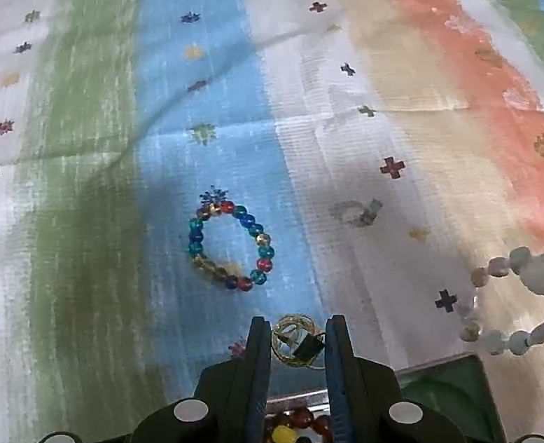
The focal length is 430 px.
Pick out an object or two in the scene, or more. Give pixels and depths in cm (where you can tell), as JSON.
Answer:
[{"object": "blue bead bracelet", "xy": [230, 247]}, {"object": "striped cloth", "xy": [80, 184], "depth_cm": 30.8}, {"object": "tray", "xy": [465, 381], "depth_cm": 20.4}, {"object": "white bead bracelet", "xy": [521, 304]}]

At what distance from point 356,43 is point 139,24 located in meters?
0.228

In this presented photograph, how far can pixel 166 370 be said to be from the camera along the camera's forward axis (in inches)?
9.70

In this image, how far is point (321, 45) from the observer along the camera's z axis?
1.306 feet

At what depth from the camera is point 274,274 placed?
0.286 metres

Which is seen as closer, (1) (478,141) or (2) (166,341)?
(2) (166,341)

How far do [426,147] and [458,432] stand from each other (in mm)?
312

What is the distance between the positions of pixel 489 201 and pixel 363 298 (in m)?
0.146

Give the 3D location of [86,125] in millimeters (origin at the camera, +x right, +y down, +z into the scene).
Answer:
(-158, -81, 337)

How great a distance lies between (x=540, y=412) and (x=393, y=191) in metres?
0.202

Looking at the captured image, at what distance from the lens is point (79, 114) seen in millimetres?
343

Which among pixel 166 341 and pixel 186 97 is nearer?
pixel 166 341

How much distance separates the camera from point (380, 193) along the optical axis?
0.321 meters

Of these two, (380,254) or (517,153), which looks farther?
(517,153)

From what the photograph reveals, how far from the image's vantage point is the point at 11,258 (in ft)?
0.892

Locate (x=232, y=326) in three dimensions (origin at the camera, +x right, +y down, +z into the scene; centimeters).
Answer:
(-2.6, 6.6, 26.7)

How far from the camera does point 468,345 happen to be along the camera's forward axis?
0.265 m

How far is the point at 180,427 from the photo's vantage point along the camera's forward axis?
72 mm
